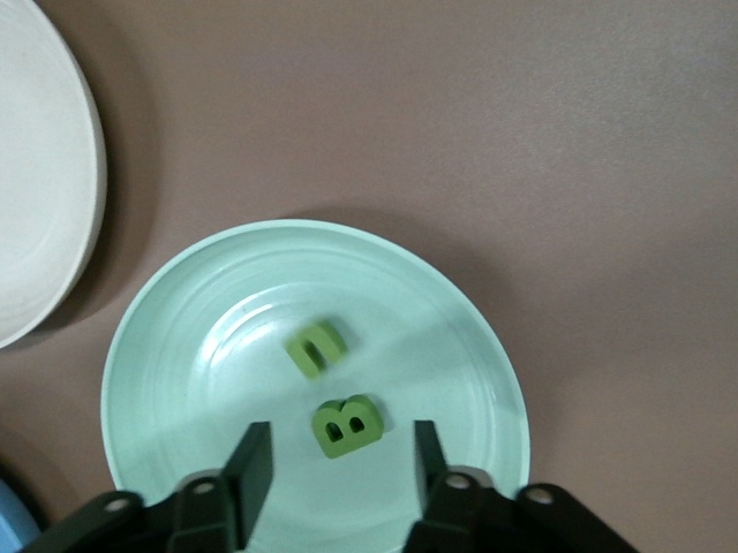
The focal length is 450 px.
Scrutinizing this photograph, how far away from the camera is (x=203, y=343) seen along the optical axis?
0.222 m

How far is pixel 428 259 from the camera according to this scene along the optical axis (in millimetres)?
205

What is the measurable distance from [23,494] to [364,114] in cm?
29.5

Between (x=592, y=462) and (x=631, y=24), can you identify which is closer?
(x=631, y=24)

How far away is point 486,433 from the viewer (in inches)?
7.68

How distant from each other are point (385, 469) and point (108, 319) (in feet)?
0.542

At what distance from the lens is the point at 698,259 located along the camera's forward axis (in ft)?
0.608

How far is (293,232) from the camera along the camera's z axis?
18.9 centimetres

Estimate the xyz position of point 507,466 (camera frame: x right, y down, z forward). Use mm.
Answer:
(58, 80, 189)

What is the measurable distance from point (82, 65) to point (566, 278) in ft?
0.835

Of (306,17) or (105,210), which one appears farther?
(105,210)

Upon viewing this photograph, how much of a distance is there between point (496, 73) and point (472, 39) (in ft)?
0.058

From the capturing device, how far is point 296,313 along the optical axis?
21.2 cm

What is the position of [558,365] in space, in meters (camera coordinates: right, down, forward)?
(0.085, 0.040, 0.201)

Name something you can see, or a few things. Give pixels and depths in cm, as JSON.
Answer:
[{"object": "mint green plate", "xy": [196, 380], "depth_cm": 22.6}]

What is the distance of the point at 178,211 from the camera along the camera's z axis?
0.729 ft

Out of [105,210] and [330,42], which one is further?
[105,210]

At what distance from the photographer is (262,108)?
20.8 cm
